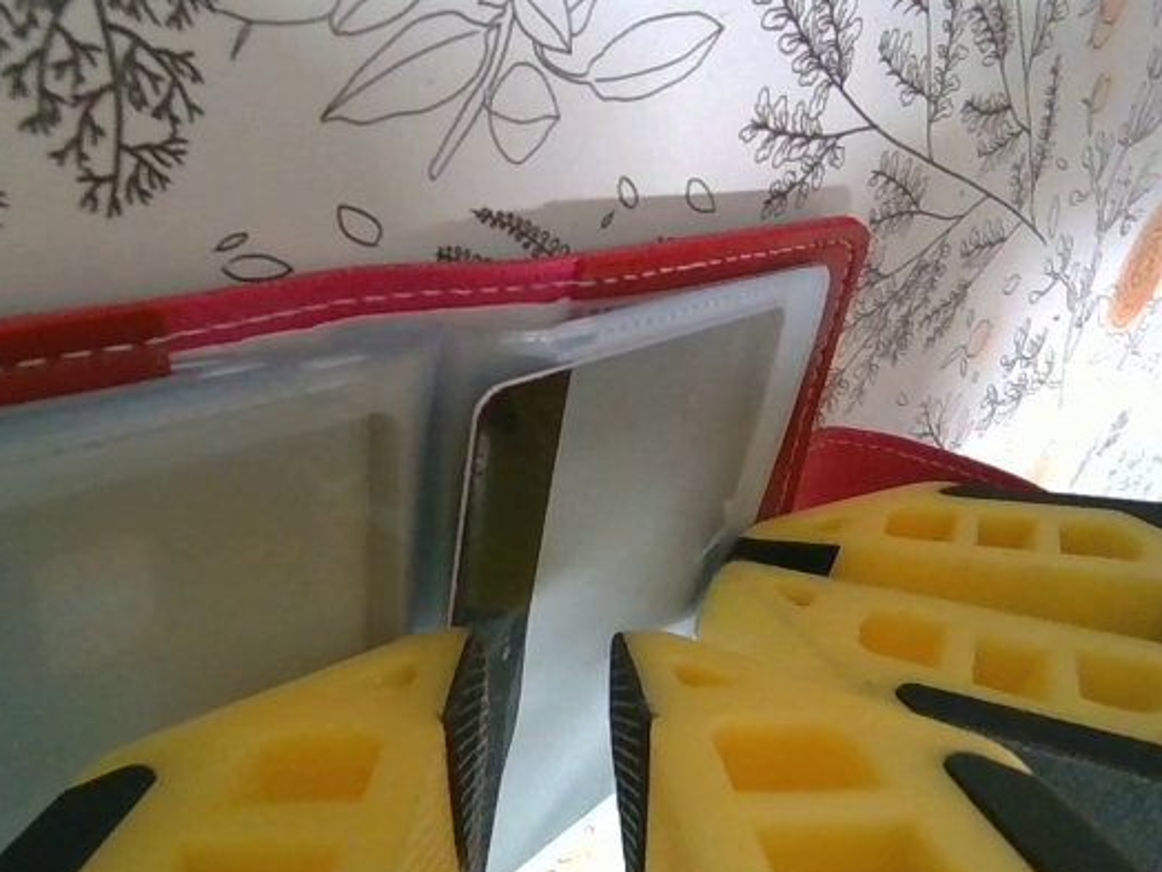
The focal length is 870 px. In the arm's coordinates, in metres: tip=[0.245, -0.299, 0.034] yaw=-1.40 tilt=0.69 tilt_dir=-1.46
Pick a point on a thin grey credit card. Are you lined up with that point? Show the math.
Thin grey credit card: pixel (648, 487)
Where the gripper would land if lowered vertically: (508, 630)
Error right in the image ≈ 0.024 m
Error up in the image ≈ 0.008 m
Image right, in the arm's axes = (cos(yaw), sin(yaw)) = (cos(-1.40), sin(-1.40)) = (0.170, -0.985)
Image up, in the arm's axes = (-sin(yaw), cos(yaw)) = (0.985, 0.170)
Move = error right × image right + error up × image up = 0.024 × (0.170, -0.985) + 0.008 × (0.985, 0.170) = (0.012, -0.022) m
Goal = tip + move = (0.245, -0.299) + (0.012, -0.022) = (0.257, -0.321) m
Distance to move = √(0.012² + (-0.022)²) = 0.025 m
Lined up (within 0.02 m)? 0.025 ≥ 0.02, so no
